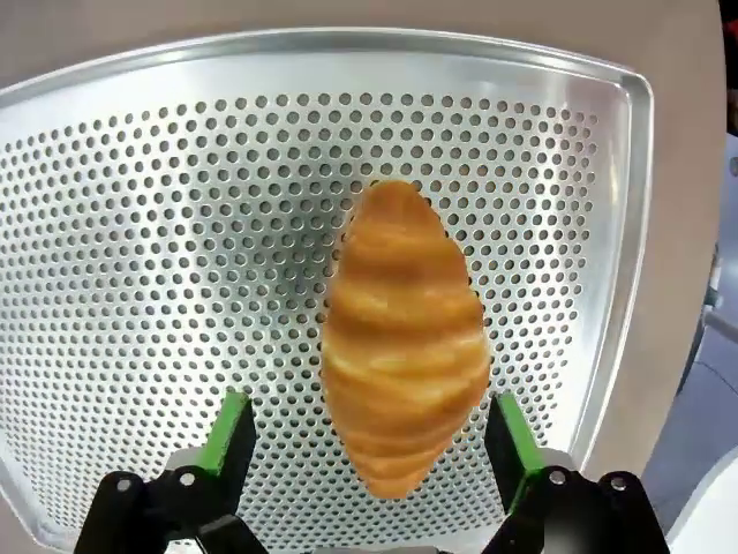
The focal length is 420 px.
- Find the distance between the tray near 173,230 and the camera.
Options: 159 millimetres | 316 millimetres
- 159 millimetres
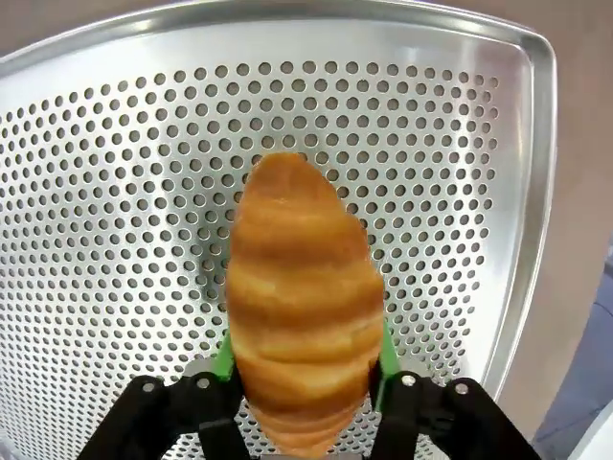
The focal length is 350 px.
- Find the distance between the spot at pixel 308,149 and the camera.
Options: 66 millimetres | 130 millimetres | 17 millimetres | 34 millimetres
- 130 millimetres
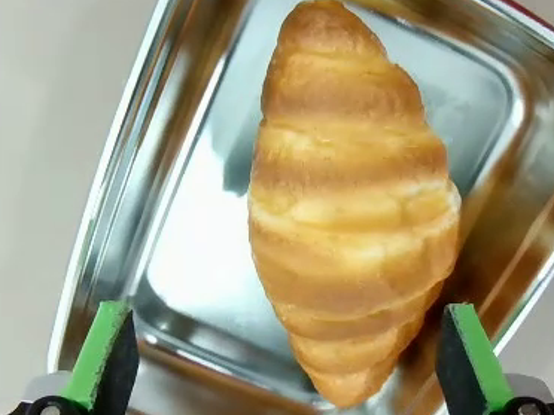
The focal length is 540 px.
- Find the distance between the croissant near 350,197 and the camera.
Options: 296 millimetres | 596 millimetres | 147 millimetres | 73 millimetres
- 147 millimetres
